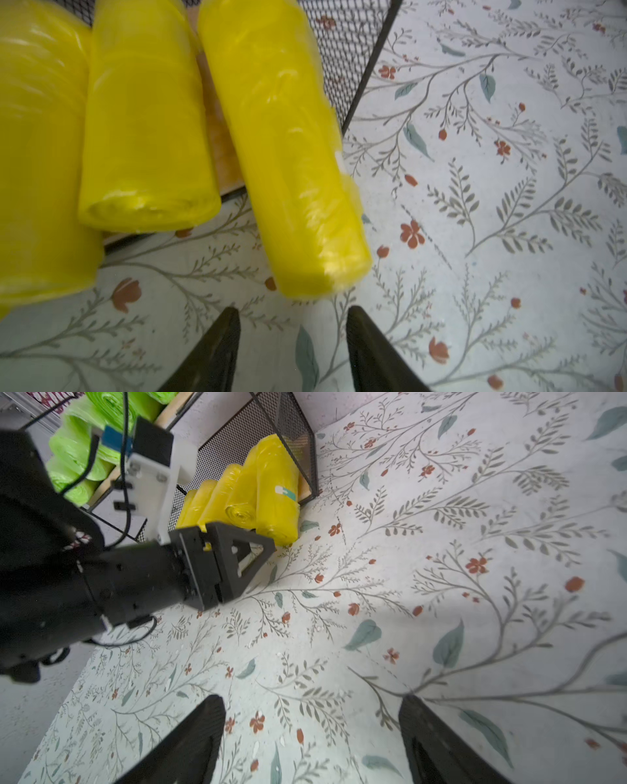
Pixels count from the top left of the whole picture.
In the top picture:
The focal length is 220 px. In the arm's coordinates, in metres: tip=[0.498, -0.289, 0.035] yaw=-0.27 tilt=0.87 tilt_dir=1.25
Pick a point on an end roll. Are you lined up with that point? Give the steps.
End roll: at (289, 152)
Where the gripper would land if it went straight down: (296, 314)
Offset right in the image ≈ -0.006 m
Offset up in the image ≈ 0.055 m
Image right, in the arm's axes = (cos(yaw), sin(yaw)) = (cos(-0.27), sin(-0.27)) = (0.964, -0.267)
Image up, in the arm's axes = (-sin(yaw), cos(yaw)) = (0.267, 0.964)
Move = offset right × image right + offset up × image up = -0.006 × (0.964, -0.267) + 0.055 × (0.267, 0.964) = (0.009, 0.055) m
Target = tip + move = (0.498, -0.289) + (0.009, 0.055) = (0.507, -0.234) m
Distance to move = √(0.009² + 0.055²) = 0.056 m
Lined up (within 0.02 m)? 0.056 ≥ 0.02, so no
